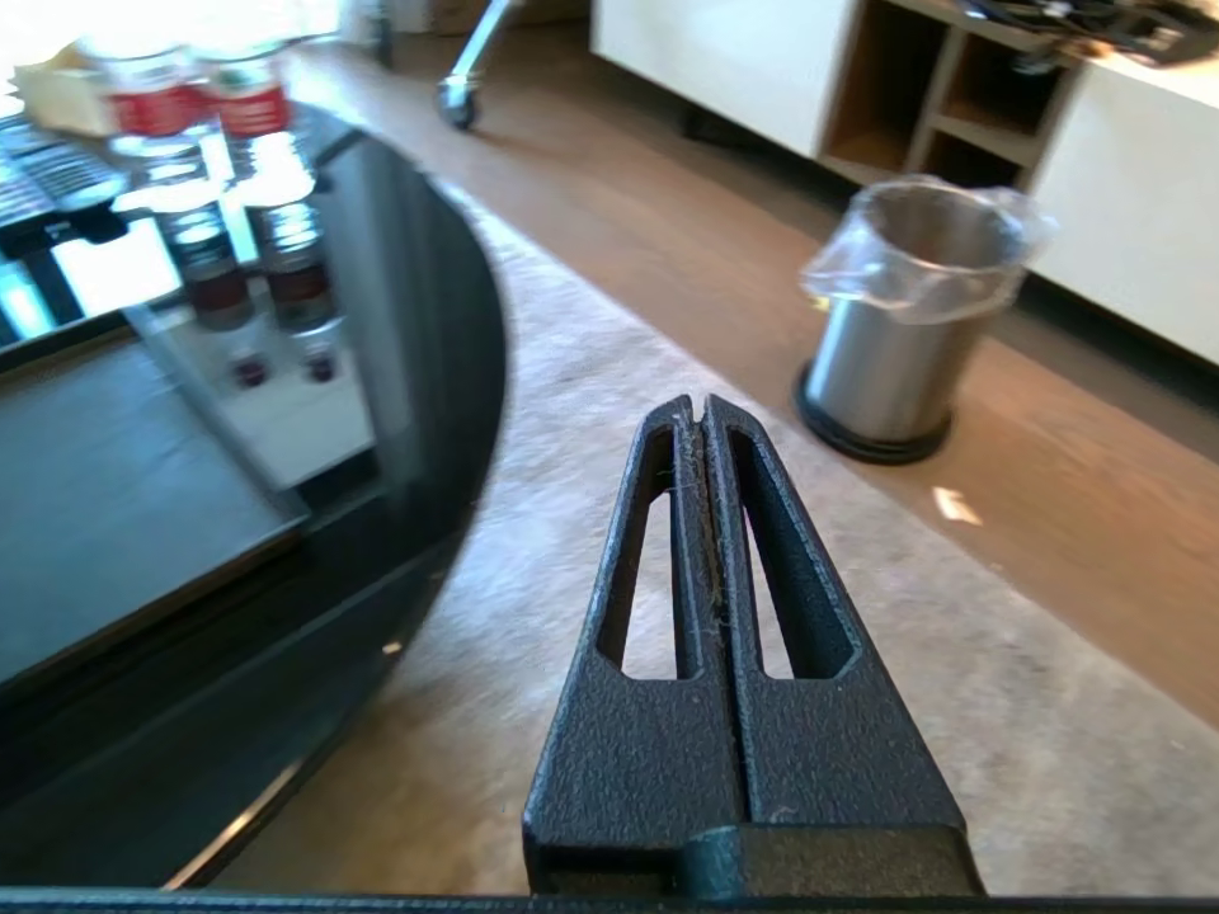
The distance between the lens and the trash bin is 91 cm.
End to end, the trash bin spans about 36 cm.
